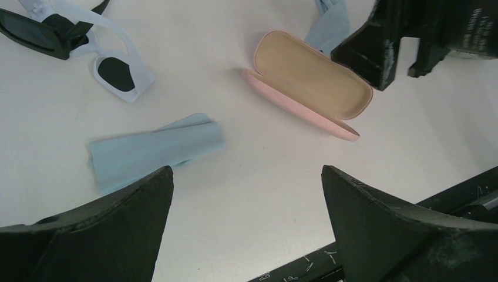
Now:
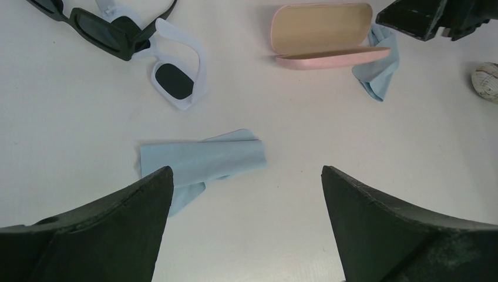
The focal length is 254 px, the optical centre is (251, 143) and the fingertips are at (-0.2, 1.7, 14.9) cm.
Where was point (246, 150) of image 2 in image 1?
[203, 133]
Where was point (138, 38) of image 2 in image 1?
[72, 34]
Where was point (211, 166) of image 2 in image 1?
[167, 154]
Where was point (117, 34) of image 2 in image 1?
[47, 32]
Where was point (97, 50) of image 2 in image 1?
[29, 51]
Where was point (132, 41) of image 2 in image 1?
[65, 38]
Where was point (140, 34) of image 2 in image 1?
[72, 29]
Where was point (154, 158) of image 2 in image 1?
[107, 155]
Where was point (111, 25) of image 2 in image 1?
[40, 24]
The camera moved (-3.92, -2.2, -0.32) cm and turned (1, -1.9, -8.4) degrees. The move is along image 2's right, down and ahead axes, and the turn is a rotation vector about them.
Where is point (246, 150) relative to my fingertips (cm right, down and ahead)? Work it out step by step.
Match in image 1: (203, 133)
Lens distortion: small
With the camera's turn undone = (203, 133) rotated by (-1, 1.9, 8.4) degrees = (213, 131)
Shift in x = 213 - 246 = -33 px
Pixels from centre = 213 - 251 = -38 px
Depth = (focal length * move right - pixels from centre * move ahead) / shift = (254 * (-3.92) - (-38) * (-0.32)) / (-33) = (-995.68 - 12.16) / (-33) = -1007.84 / (-33) = 30.5 cm
Right of the camera = (x - centre x) * depth / focal length = (246 - 251) * 30.5 / 254 = -0.6 cm
Down from the camera = (y - centre y) * depth / focal length = (150 - 143) * 30.5 / 254 = 0.8 cm
Offset = (right, down, depth) - fingertips = (-0.6, 0.8, 30.5) - (-0.2, 1.7, 14.9) = (-0.4, -0.9, 15.6) cm
Between the fingers? no
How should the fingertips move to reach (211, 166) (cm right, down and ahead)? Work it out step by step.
Match in image 1: (167, 154)
Lens distortion: small
With the camera's turn undone = (167, 154) rotated by (-1, 1.9, 8.4) degrees = (175, 147)
Shift in x = 175 - 211 = -36 px
Pixels from centre = 175 - 251 = -76 px
Depth = (focal length * move right - pixels from centre * move ahead) / shift = (254 * (-3.92) - (-76) * (-0.32)) / (-36) = (-995.68 - 24.32) / (-36) = -1020 / (-36) = 28.3 cm
Right of the camera = (x - centre x) * depth / focal length = (211 - 251) * 28.3 / 254 = -4.5 cm
Down from the camera = (y - centre y) * depth / focal length = (166 - 143) * 28.3 / 254 = 2.6 cm
Offset = (right, down, depth) - fingertips = (-4.5, 2.6, 28.3) - (-0.2, 1.7, 14.9) = (-4.3, 0.9, 13.4) cm
Between the fingers? no
